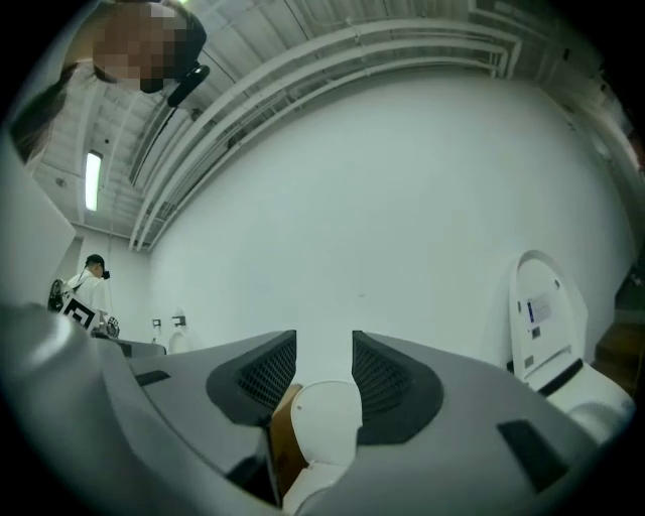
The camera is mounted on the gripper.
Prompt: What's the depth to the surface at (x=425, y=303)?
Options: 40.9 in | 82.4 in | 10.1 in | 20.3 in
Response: 20.3 in

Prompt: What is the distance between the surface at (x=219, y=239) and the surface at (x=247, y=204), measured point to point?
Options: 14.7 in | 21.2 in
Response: 14.7 in

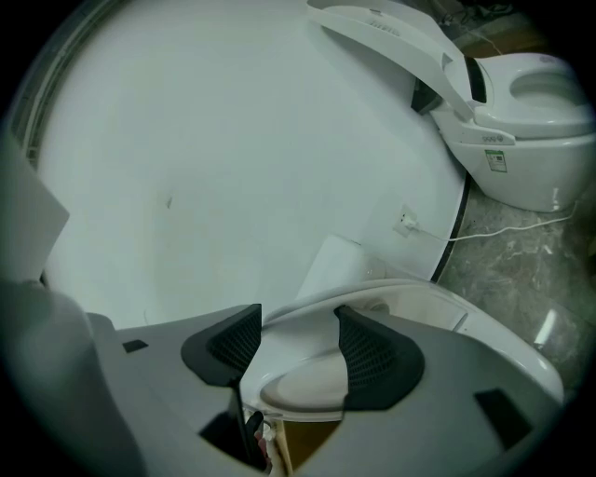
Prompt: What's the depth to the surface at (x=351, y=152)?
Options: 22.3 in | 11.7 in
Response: 11.7 in

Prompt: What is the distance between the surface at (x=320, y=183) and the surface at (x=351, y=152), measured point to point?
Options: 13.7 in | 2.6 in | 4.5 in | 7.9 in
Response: 4.5 in

